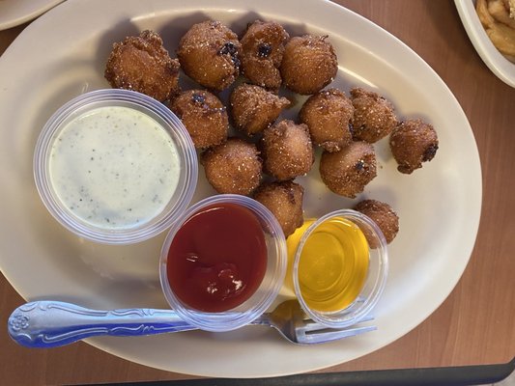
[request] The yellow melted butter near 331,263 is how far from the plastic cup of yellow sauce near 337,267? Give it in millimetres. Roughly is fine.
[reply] 3 mm
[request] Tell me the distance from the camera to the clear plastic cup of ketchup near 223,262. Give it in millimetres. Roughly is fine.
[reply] 411 mm
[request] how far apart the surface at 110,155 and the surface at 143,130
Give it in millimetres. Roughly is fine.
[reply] 19 mm
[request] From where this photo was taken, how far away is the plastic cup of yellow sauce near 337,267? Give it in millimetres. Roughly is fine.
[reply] 438 mm
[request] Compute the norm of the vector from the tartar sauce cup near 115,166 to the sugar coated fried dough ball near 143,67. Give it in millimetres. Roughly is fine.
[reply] 46 mm
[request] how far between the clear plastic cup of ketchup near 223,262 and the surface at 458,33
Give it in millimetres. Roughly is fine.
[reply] 176 mm
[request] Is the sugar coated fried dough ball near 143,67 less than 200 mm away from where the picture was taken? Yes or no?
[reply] No
